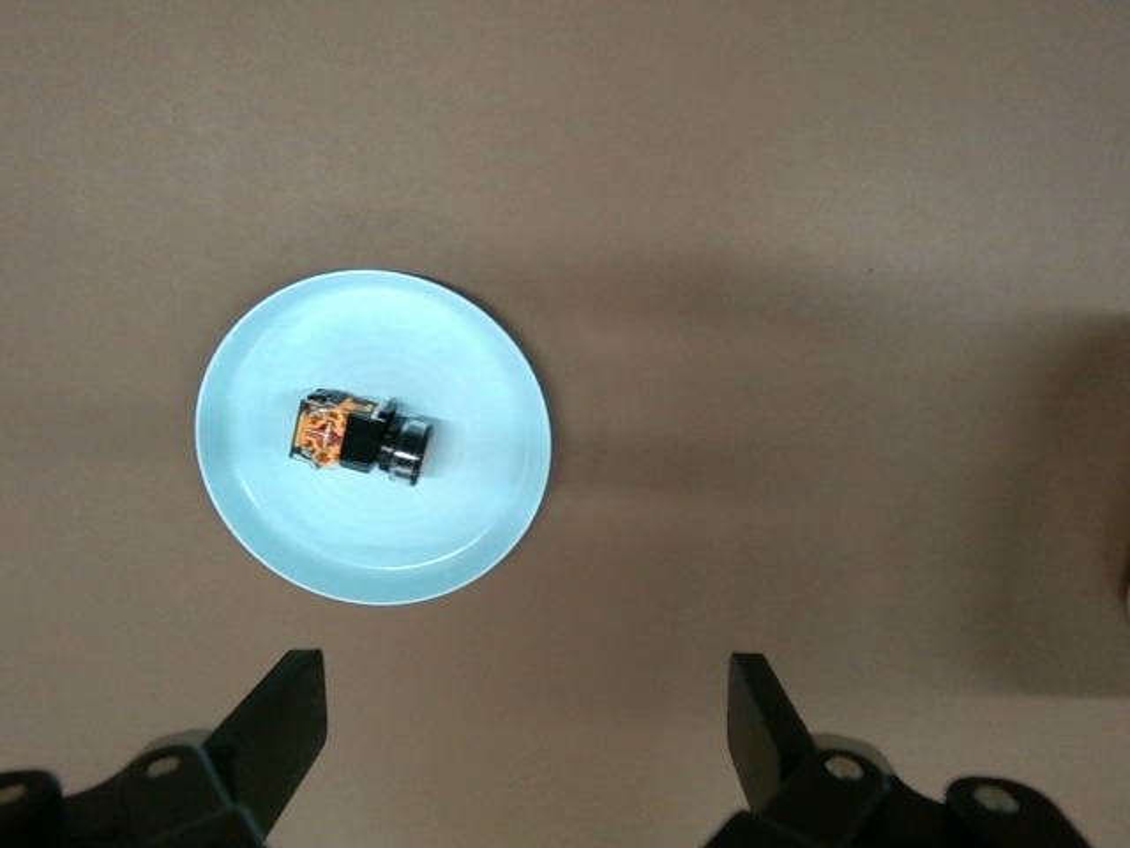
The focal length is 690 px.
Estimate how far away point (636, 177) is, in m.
0.352
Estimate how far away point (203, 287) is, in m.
0.351
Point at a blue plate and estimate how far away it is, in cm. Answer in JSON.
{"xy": [355, 537], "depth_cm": 39.0}
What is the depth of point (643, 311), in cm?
37.1
